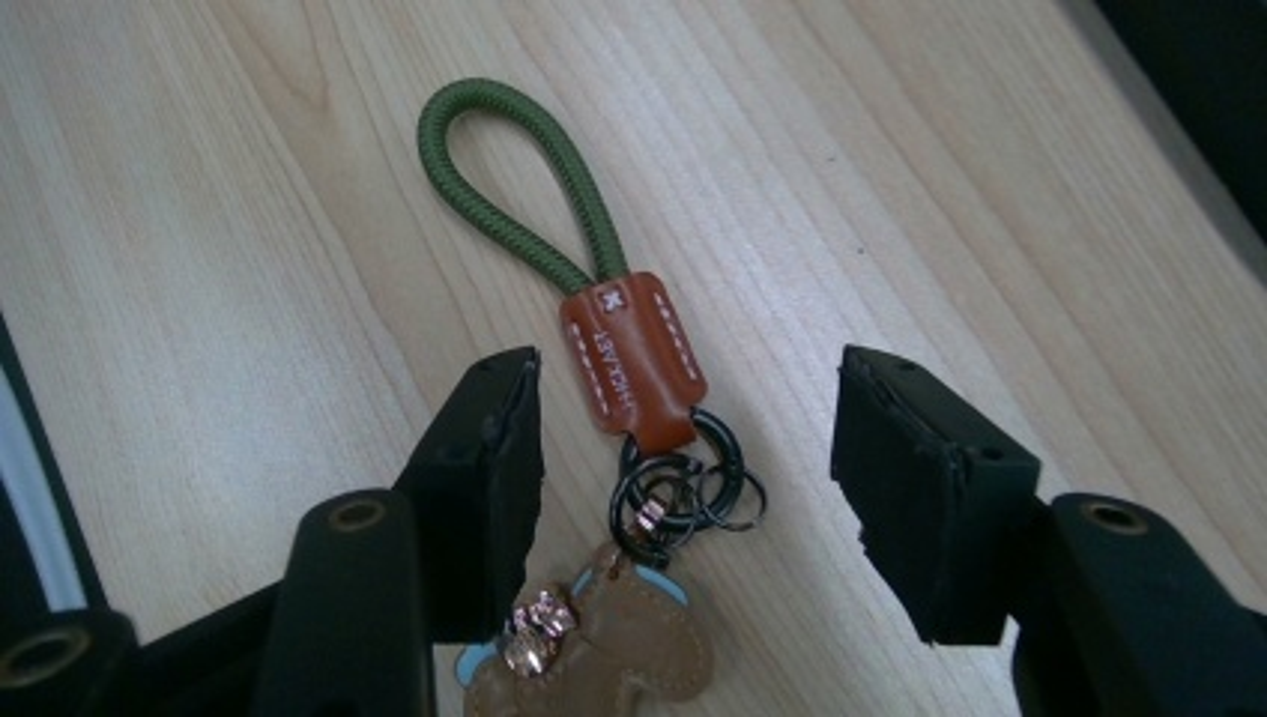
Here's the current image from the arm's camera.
**Width of the orange tag at (623, 327) greater than 0.4 inches? Yes or no?**
yes

**How long is the orange tag at (623, 327), measured along its longest visible side?**
1.5 inches

**How far back from the lens is the orange tag at (623, 327)?**
5.6 inches

